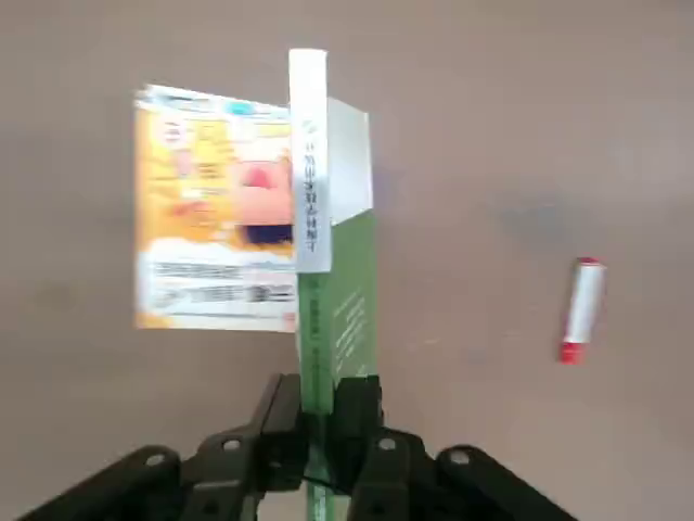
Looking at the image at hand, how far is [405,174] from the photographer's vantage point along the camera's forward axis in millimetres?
471

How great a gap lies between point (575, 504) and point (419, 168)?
55.5cm

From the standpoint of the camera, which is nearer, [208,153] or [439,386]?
[208,153]

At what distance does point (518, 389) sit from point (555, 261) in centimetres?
17.8

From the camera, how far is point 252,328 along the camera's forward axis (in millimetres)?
459

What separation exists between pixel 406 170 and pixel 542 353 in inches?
12.05

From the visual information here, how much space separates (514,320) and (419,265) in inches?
5.98

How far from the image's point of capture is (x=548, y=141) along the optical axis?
489 millimetres

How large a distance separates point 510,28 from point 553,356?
1.332 ft

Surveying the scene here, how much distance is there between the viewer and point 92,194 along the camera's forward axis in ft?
1.39

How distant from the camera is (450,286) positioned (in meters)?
0.51

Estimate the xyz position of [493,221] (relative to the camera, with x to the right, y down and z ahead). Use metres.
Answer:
(0.172, -0.051, 0.501)

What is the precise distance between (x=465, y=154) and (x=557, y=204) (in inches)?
5.37

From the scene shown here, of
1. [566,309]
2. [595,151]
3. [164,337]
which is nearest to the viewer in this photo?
[164,337]

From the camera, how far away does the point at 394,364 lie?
52.2cm

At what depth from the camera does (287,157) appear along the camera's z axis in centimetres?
42.6

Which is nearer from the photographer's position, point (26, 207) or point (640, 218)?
point (26, 207)

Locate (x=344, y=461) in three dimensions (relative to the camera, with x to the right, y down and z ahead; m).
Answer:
(-0.002, 0.051, 0.108)

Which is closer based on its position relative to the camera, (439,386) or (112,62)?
(112,62)

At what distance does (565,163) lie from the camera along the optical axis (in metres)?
0.50

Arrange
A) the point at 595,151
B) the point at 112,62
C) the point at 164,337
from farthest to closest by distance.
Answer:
the point at 595,151
the point at 164,337
the point at 112,62

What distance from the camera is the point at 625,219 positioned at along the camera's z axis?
528 mm

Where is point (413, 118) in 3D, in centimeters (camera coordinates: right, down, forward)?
(6.9, -16.0, 45.8)
